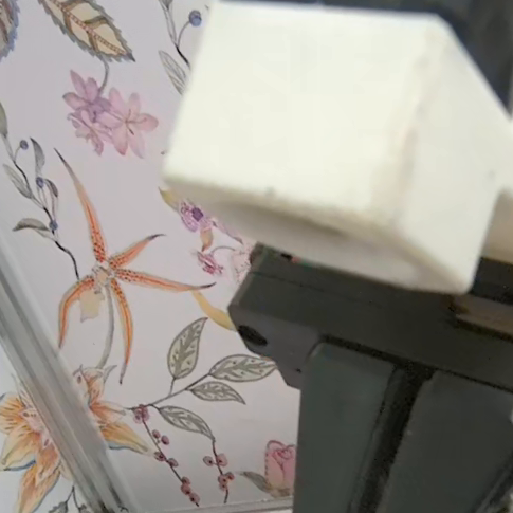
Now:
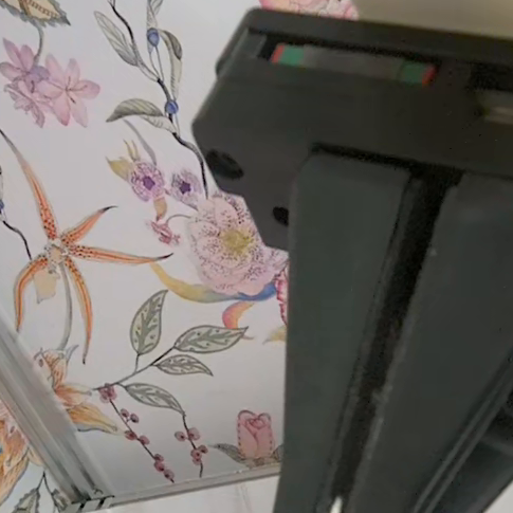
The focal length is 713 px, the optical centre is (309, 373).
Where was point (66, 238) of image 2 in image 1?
[113, 261]
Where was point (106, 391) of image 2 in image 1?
[139, 412]
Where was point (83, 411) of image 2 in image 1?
[115, 430]
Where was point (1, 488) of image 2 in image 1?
[32, 499]
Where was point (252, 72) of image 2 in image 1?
moved
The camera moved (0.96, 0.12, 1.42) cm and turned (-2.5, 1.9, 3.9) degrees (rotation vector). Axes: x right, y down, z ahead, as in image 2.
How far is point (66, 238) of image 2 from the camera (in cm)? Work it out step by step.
Same point in image 1: (113, 261)
Lens distortion: small, but non-square pixels can throw off triangulation
Estimated depth: about 76.0 cm
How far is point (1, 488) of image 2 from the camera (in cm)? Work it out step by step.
Same point in image 1: (32, 499)
Lens distortion: small, but non-square pixels can throw off triangulation
Estimated depth: about 84.1 cm
